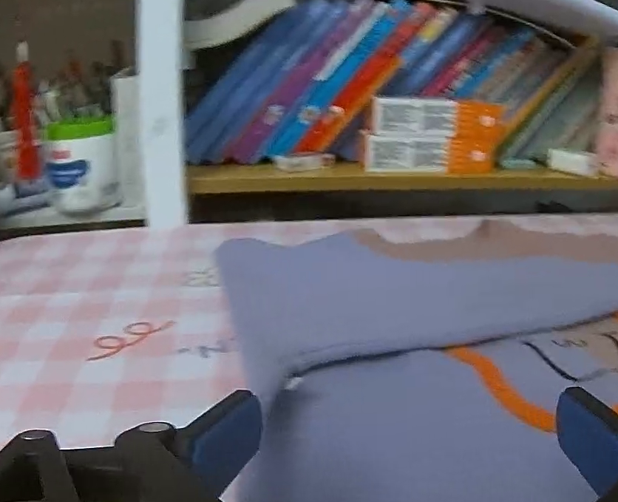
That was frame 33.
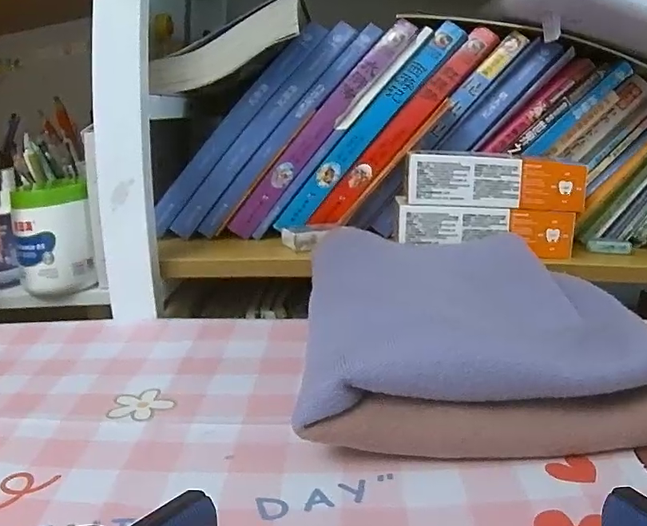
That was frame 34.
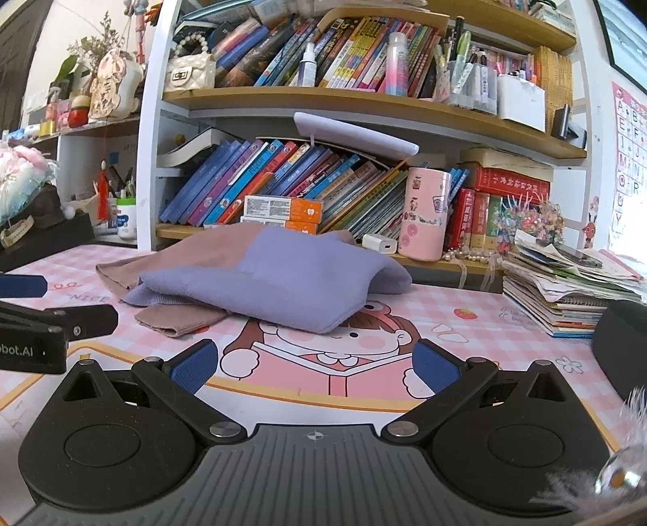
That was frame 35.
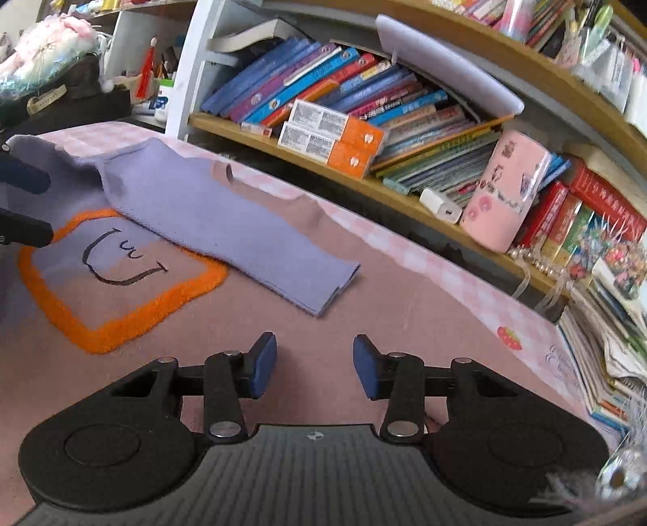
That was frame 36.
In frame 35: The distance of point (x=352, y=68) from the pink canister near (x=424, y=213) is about 326mm.
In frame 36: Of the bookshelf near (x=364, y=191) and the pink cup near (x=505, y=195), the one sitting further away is the bookshelf.
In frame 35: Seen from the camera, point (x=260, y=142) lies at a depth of 566mm.
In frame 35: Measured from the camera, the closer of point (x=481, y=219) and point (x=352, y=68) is point (x=352, y=68).
